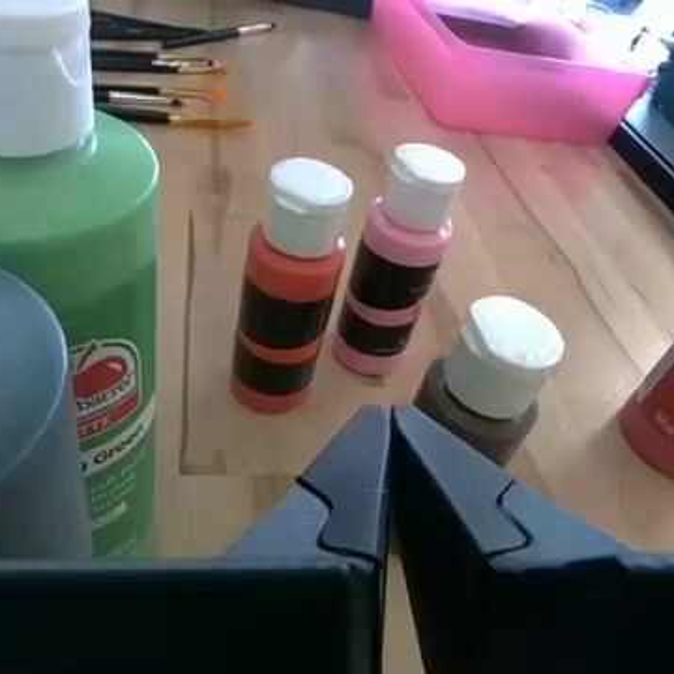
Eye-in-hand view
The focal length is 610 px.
**Is the pink tray located at (506, 77) less or more of a hazard to an arm working on the left side of the view than to one on the right?**
less

**Of the left or right border of the picture, which does the pink tray located at (506, 77) sit nearer to?**
right

